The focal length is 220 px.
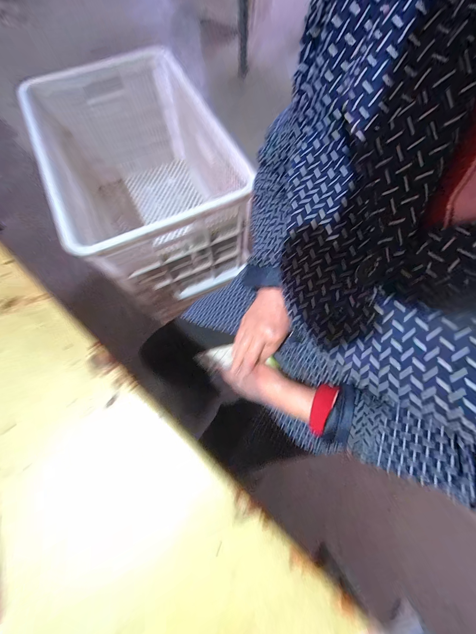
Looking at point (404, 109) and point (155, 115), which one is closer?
point (404, 109)

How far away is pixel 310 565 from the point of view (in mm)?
202

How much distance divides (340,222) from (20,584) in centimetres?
43.2

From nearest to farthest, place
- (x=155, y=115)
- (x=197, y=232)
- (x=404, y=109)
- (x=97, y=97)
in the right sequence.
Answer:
(x=404, y=109)
(x=197, y=232)
(x=97, y=97)
(x=155, y=115)

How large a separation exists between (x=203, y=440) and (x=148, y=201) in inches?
33.87

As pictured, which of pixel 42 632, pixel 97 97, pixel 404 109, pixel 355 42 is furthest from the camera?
pixel 97 97

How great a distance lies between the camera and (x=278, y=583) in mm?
199

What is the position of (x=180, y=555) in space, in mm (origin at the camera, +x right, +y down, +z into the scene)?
(-55, 227, 210)

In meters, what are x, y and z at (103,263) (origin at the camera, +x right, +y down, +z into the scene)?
(-0.286, -0.113, 0.466)

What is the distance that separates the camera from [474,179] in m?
0.123

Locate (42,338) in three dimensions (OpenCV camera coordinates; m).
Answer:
(-0.233, 0.026, 0.263)

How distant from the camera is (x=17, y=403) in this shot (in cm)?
24.0

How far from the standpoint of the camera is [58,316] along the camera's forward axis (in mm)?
272

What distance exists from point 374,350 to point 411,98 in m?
0.158

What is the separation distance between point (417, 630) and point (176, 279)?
0.681m

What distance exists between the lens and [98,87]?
0.669 m

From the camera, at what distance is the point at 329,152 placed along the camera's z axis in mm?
200

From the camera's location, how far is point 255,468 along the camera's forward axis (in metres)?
0.441

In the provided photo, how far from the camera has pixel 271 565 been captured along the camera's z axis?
0.668 ft

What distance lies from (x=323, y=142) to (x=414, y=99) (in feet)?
0.284

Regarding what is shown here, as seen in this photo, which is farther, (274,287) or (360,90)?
(274,287)

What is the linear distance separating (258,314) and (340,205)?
0.184 metres

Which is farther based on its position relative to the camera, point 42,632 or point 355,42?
point 42,632
